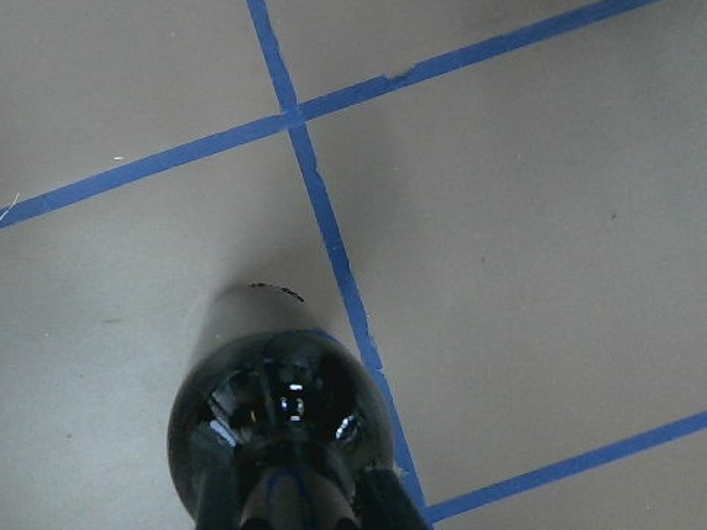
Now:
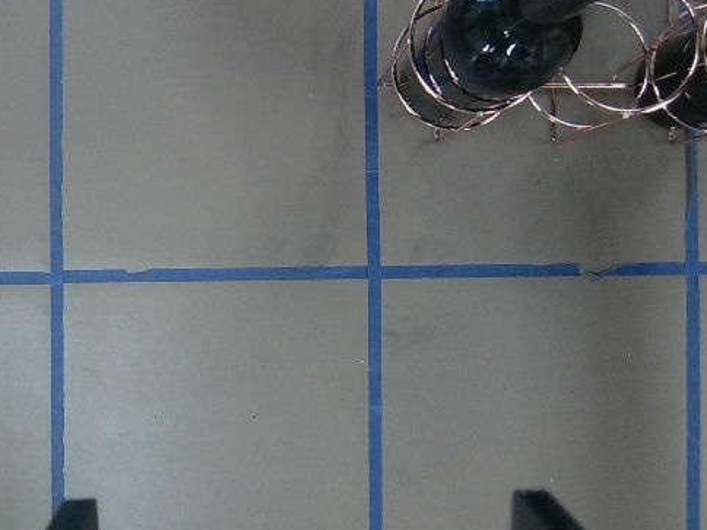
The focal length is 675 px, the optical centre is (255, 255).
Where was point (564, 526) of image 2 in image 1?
on the gripper
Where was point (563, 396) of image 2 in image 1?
out of view
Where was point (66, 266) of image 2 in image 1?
[302, 99]
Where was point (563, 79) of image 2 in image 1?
out of view
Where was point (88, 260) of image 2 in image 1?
[327, 79]
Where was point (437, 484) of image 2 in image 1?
out of view
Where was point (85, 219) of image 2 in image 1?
[305, 23]
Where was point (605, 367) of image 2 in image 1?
out of view
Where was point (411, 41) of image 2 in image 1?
out of view
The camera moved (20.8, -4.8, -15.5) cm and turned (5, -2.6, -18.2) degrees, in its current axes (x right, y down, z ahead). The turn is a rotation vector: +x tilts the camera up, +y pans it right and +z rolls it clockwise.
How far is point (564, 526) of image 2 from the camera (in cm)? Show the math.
Match in image 1: it moves with the camera, so can't triangulate
Depth by eye ≈ 12.6 cm
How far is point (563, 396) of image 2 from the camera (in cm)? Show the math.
Match in image 1: out of view, so can't triangulate
Depth by eye ≈ 51.1 cm
